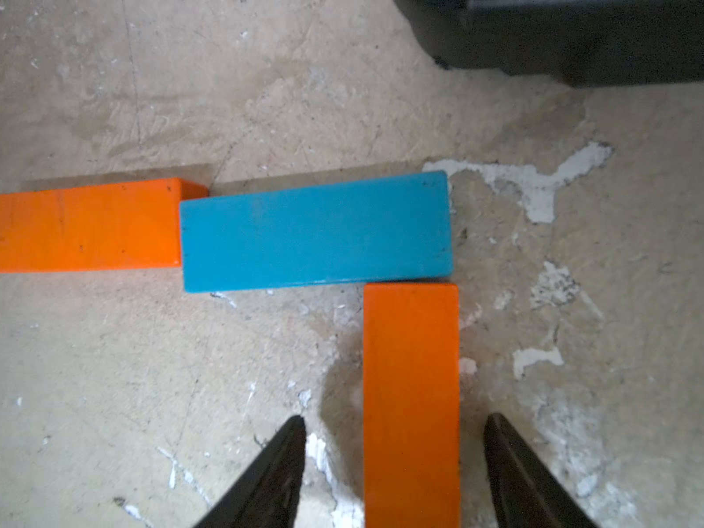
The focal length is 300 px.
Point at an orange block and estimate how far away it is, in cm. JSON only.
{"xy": [412, 391], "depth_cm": 8.8}
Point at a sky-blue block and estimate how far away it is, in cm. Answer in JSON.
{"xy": [371, 229], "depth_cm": 9.0}
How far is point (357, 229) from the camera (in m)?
0.09
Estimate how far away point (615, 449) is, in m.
0.09
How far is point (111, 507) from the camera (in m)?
0.12
